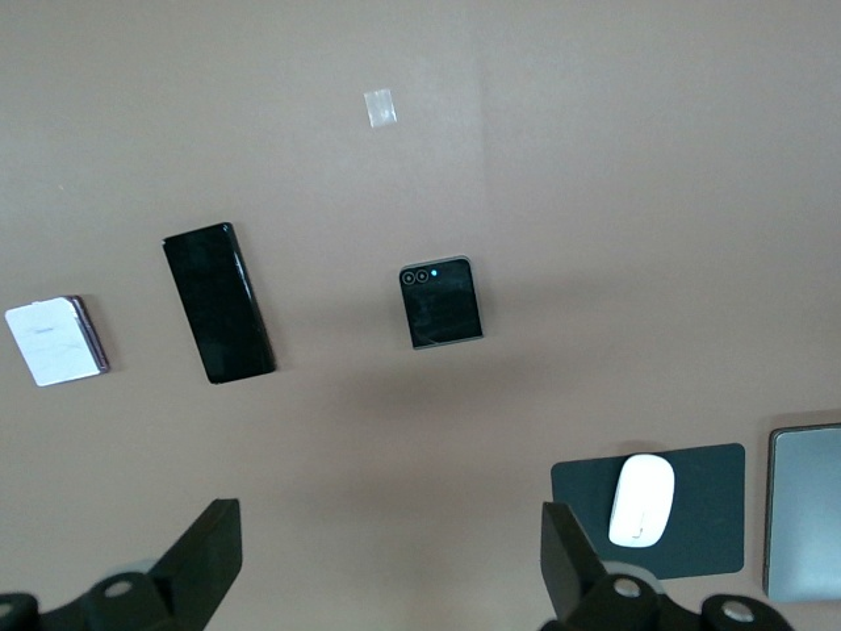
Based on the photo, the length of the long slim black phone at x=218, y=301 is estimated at 0.156 meters.
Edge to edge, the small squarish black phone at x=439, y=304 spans 0.071 meters.
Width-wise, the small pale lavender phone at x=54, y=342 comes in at 0.079 meters.
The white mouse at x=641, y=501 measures 0.060 meters across.
